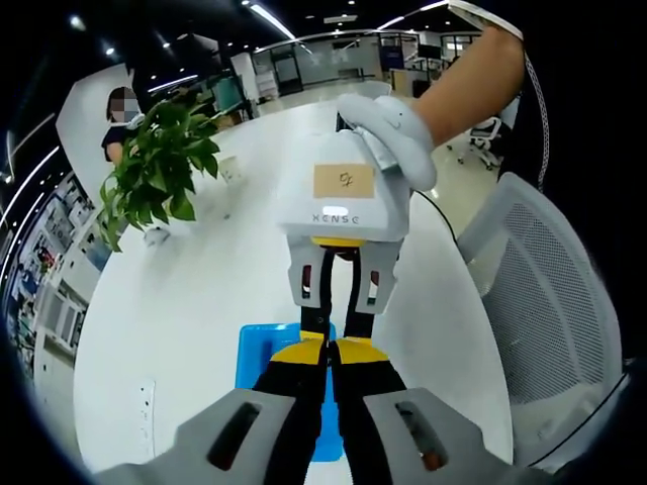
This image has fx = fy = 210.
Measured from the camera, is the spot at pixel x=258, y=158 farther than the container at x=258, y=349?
yes
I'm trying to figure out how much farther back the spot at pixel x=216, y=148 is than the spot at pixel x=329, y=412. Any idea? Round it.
0.28 m
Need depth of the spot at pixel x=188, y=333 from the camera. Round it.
0.30 m
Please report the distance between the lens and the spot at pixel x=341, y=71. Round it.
4.56 m
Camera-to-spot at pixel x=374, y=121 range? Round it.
0.08 m
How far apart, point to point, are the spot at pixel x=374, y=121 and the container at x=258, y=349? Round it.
0.29 m
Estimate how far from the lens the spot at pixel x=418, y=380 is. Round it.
0.21 m
